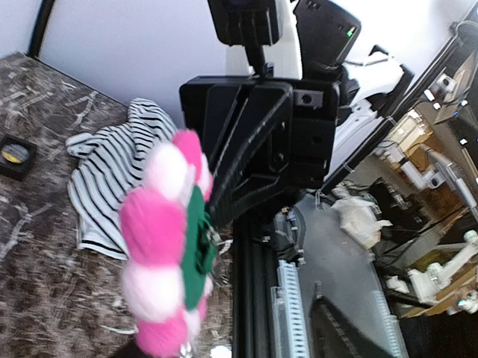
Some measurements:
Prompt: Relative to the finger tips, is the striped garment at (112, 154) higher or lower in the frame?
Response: Higher

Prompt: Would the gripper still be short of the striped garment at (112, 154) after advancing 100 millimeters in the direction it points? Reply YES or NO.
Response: YES

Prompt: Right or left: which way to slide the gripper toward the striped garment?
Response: Left

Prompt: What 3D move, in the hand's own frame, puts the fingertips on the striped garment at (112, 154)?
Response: 208 millimeters left, then 37 millimeters down, then 306 millimeters forward

